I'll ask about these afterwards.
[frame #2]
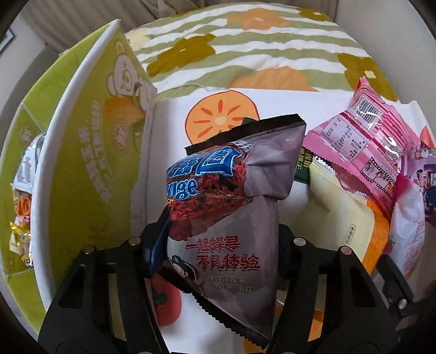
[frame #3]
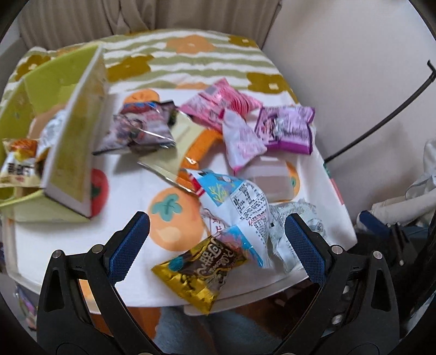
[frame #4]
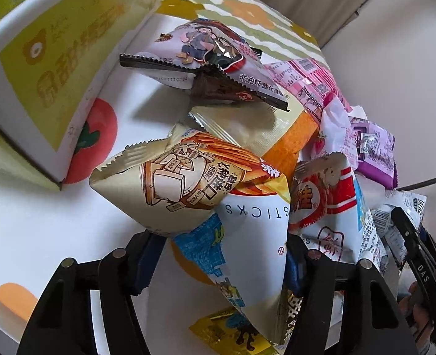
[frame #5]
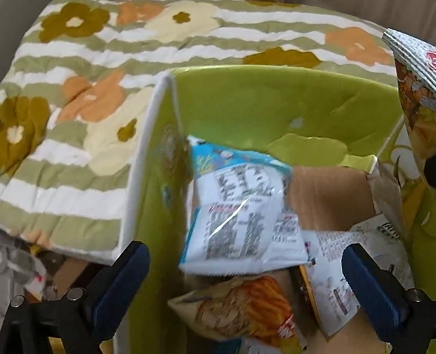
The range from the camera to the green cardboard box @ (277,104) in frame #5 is 20.5 centimetres.
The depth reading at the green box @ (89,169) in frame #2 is 8.1 centimetres.
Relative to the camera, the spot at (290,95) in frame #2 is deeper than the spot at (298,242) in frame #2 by 10.6 centimetres.
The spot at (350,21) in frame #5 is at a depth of 75.8 centimetres.
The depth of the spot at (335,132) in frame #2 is 12.4 centimetres.
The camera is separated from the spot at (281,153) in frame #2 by 7.9 centimetres.
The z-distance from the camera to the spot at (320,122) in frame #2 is 16.5 centimetres.
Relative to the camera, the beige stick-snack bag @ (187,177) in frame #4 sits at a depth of 6.9 centimetres.
